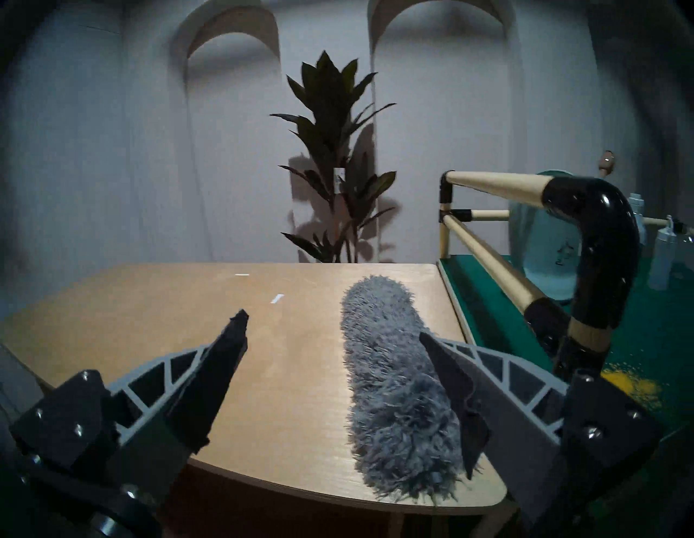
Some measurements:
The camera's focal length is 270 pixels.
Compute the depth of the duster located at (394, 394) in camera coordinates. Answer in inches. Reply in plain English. Relative to the camera, the duster located at (394, 394) sits at a depth of 8.8 inches.
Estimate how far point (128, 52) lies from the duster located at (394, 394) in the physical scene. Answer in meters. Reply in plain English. The straight-line distance between the duster located at (394, 394) and point (128, 52) is 2.488 meters.
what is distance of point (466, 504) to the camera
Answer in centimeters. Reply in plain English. In this image, the depth of point (466, 504) is roughly 17.3 centimeters.
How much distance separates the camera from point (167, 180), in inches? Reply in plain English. The distance from the camera to point (167, 180) is 64.9 inches.
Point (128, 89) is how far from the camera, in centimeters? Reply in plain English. The distance between the lens and point (128, 89) is 145.6 centimeters.
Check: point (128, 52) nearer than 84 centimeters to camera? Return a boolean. False
